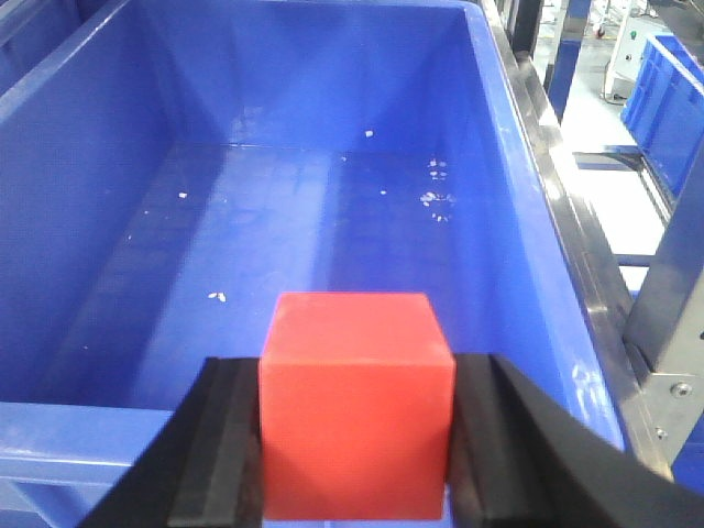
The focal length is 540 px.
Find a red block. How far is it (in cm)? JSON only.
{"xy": [354, 402], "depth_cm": 9.5}
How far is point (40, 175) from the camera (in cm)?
39.1
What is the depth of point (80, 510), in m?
0.265
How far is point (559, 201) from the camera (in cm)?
55.2
